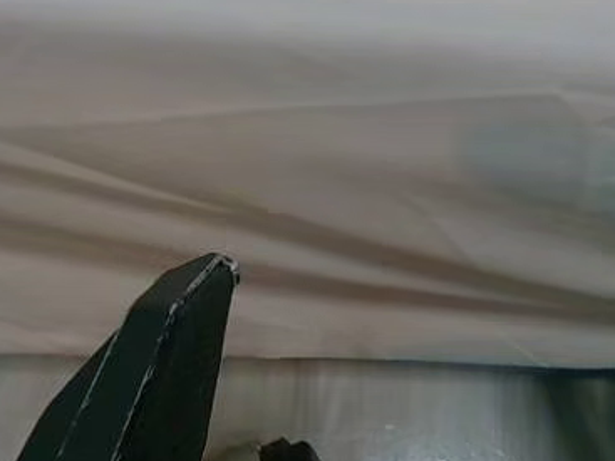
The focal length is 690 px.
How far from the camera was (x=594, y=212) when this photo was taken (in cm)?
19.3

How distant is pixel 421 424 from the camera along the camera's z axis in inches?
21.41

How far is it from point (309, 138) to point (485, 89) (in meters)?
0.049

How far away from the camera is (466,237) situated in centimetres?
22.0

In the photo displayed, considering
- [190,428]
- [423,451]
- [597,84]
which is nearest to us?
[190,428]

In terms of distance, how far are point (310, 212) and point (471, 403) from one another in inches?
14.93

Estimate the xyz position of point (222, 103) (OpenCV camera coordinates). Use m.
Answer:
(-0.022, -0.033, 0.179)

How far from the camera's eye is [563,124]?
0.551ft

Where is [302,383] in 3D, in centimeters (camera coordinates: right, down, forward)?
(-0.2, 12.3, 56.6)

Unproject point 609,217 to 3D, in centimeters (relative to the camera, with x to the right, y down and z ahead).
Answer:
(9.0, -0.4, 19.4)

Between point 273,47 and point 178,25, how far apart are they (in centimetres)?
2.3

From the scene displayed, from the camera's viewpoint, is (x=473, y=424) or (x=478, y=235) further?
(x=473, y=424)

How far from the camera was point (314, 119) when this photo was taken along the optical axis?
0.585 ft

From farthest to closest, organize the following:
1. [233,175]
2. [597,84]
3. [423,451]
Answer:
1. [423,451]
2. [233,175]
3. [597,84]

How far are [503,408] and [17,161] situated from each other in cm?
43.6

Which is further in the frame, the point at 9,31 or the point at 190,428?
the point at 9,31

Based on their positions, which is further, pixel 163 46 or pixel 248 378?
pixel 248 378

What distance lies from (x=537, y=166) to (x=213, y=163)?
0.094 meters

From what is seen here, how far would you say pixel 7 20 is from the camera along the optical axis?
171 mm

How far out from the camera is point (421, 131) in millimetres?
176

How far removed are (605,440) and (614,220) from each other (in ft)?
1.325

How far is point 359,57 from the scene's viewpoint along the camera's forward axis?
164 millimetres

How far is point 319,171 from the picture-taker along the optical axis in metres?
0.198
